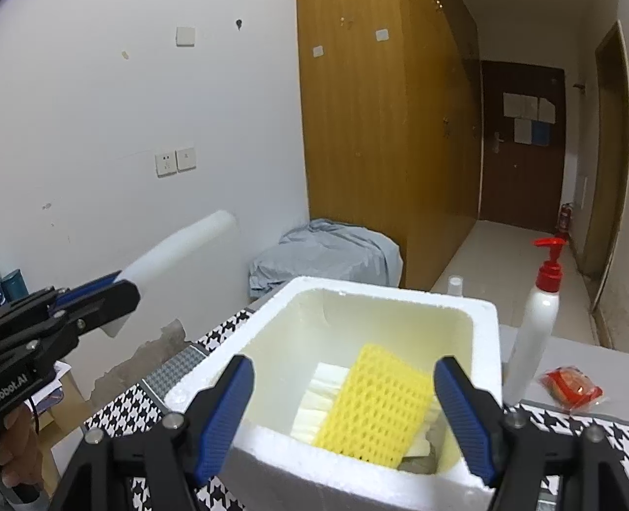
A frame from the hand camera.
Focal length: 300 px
(1) Range to the spot at pixel column 127, row 335, in centimeters?
Solution: Around 96 cm.
(2) Please determine how far apart the spot at pixel column 591, row 296 and the spot at pixel column 589, row 204 are. (in centimeters)
Solution: Around 91 cm.
(3) In this image, which is closer: the spot at pixel column 465, row 250 or the spot at pixel column 354, row 413?
Solution: The spot at pixel column 354, row 413.
(4) Give me the depth of the spot at pixel column 299, row 215. (in centimeters)
Solution: Around 166 cm.
